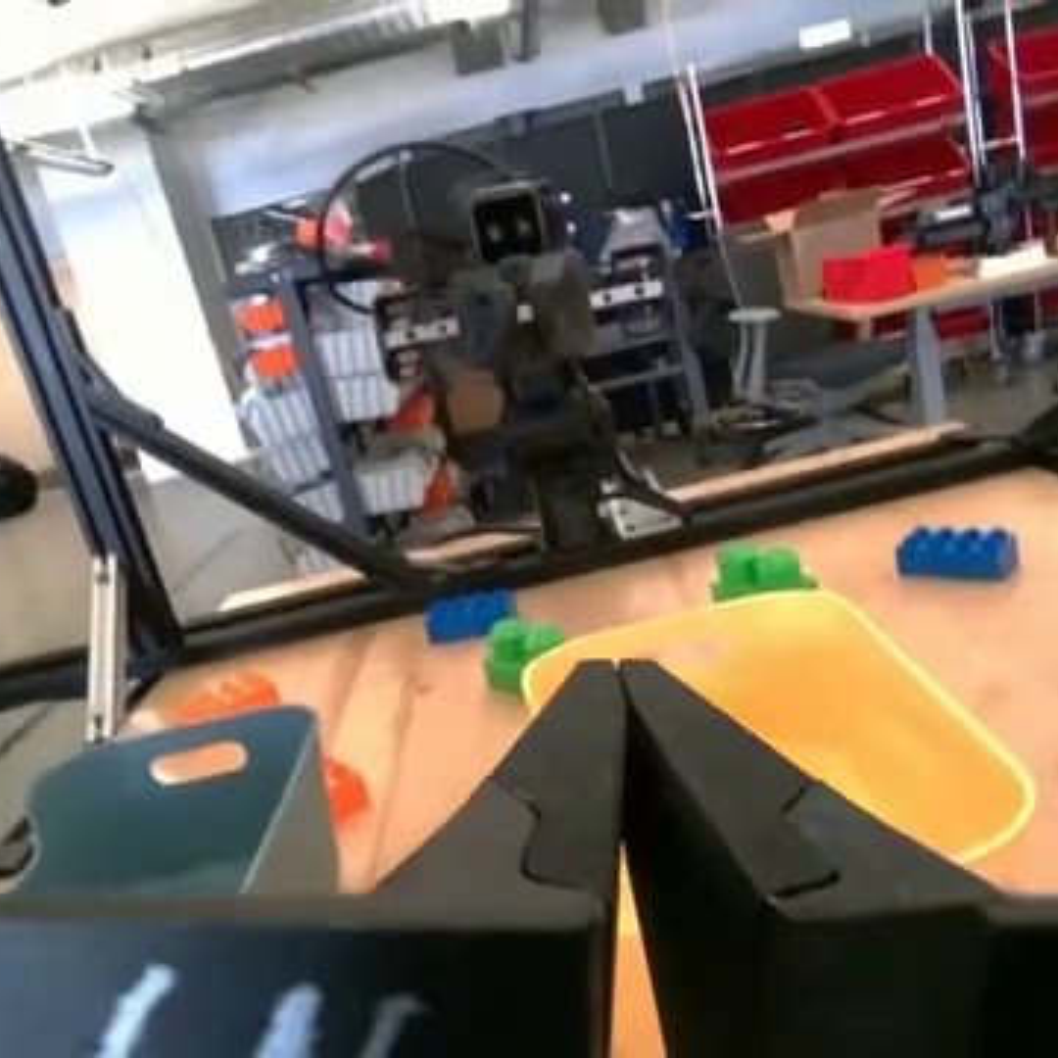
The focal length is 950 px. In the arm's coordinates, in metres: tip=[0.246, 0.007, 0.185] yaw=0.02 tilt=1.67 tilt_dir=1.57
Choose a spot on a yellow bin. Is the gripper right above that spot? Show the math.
Yellow bin: pixel (783, 656)
Going straight down, the gripper lands: below the image
Offset right in the image ≈ 0.073 m
Offset up in the image ≈ 0.295 m
Image right, in the arm's axes = (cos(yaw), sin(yaw)) = (cos(0.02), sin(0.02)) = (1.000, 0.020)
Image up, in the arm's axes = (-sin(yaw), cos(yaw)) = (-0.020, 1.000)
Move = offset right * image right + offset up * image up = 0.073 * (1.000, 0.020) + 0.295 * (-0.020, 1.000) = (0.067, 0.296) m
Goal = tip + move = (0.246, 0.007) + (0.067, 0.296) = (0.313, 0.303) m
Distance to move = sqrt(0.067^2 + 0.296^2) = 0.303 m
Lined up (within 0.02 m)? 0.303 >= 0.02, so no
